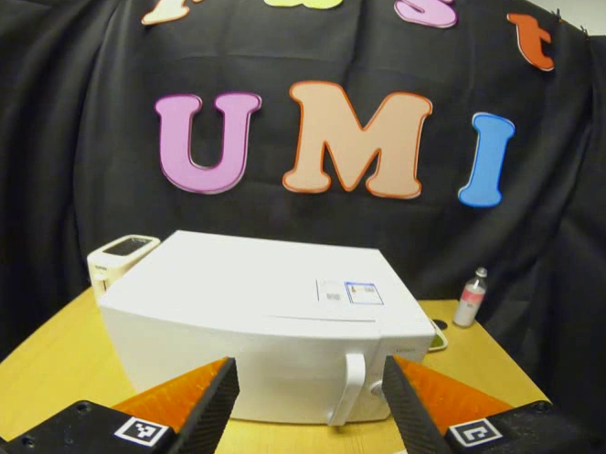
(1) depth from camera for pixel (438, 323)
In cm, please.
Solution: approx. 70.8 cm
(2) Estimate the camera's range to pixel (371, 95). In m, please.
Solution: approx. 0.671 m
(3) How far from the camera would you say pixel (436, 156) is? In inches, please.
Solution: approx. 28.2 in
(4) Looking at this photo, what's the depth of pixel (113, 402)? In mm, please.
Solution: approx. 348 mm
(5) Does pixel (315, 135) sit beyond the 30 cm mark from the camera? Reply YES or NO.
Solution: YES
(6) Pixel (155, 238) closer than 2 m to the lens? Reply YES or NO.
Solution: YES
